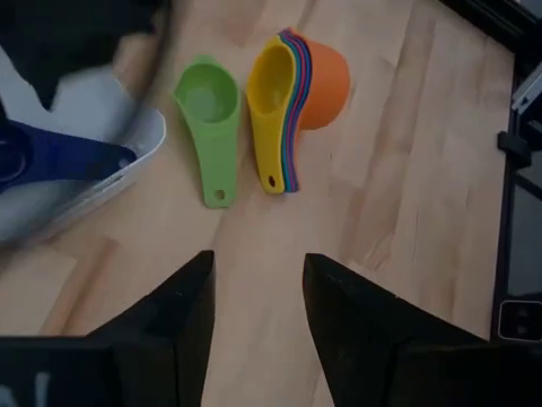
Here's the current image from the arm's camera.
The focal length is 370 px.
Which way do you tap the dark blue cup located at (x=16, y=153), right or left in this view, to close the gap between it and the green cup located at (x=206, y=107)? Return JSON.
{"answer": "right"}

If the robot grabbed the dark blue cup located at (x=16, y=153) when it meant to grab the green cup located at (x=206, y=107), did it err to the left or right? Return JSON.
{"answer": "left"}

